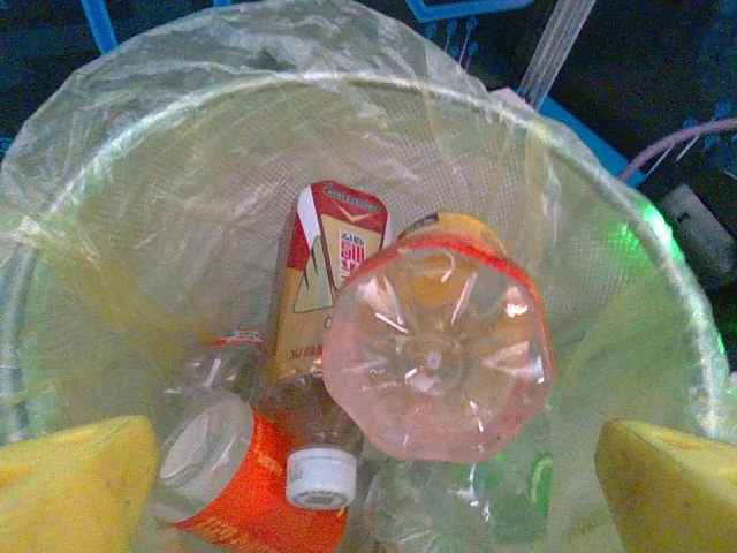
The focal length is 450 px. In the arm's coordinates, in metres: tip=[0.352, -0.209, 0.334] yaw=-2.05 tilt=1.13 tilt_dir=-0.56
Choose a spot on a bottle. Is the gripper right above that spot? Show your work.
Bottle: pixel (439, 363)
Spot straight below the gripper: (323, 536)
Gap right in the picture ≈ 0.020 m
Gap up in the picture ≈ 0.025 m
Picture right, in the arm's axes = (cos(yaw), sin(yaw)) = (cos(-2.05), sin(-2.05)) = (-0.461, -0.887)
Picture up, in the arm's axes = (-sin(yaw), cos(yaw)) = (0.887, -0.461)
Move = gap right × picture right + gap up × picture up = 0.020 × (-0.461, -0.887) + 0.025 × (0.887, -0.461) = (0.013, -0.029) m
Goal = tip + move = (0.352, -0.209) + (0.013, -0.029) = (0.365, -0.238) m
Length of the move = √(0.013² + (-0.029)²) = 0.032 m
Lined up (within 0.02 m)? 0.032 ≥ 0.02, so no
